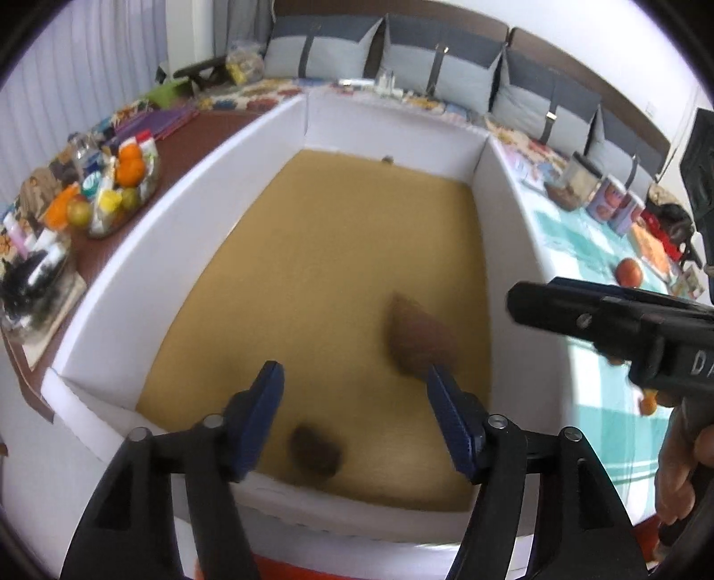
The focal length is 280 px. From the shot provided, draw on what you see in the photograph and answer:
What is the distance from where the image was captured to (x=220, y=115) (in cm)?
70.5

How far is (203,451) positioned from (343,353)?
0.551ft

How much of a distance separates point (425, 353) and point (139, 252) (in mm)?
237

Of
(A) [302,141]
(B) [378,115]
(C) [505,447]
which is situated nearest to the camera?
(C) [505,447]

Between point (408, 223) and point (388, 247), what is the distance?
54mm

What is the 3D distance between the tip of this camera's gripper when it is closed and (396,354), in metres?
0.10

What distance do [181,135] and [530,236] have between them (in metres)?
0.90

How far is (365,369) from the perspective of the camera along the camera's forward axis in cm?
21.7

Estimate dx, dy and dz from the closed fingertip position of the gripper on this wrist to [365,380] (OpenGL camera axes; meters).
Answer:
(0.009, -0.033, -0.082)

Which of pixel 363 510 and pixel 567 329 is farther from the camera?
pixel 363 510

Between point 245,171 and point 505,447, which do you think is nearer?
point 505,447

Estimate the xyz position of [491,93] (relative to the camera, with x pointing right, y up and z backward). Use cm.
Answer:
(65.8, 96.7, -93.4)

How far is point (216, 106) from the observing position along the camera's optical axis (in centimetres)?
82.4

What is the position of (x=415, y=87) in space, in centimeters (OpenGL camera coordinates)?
(28.0, 94.3, -96.6)

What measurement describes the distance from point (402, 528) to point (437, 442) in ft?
0.32

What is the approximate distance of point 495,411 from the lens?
0.19m

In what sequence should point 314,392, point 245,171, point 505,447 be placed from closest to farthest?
1. point 505,447
2. point 314,392
3. point 245,171

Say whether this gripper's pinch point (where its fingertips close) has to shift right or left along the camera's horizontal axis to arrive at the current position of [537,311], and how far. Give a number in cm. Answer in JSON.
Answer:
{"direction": "right", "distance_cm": 7.7}

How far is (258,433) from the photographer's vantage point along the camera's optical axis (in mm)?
80

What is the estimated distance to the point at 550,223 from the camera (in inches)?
15.56

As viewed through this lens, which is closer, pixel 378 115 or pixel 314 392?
pixel 314 392

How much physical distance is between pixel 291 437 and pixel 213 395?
70mm

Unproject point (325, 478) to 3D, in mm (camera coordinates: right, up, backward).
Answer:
(-20, -131, -165)

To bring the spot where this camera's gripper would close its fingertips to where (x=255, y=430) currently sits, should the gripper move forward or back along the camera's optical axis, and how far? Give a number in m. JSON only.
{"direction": "back", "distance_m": 0.053}

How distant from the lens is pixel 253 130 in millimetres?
249

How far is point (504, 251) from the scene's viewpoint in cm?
25.3

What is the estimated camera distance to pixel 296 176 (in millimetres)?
355
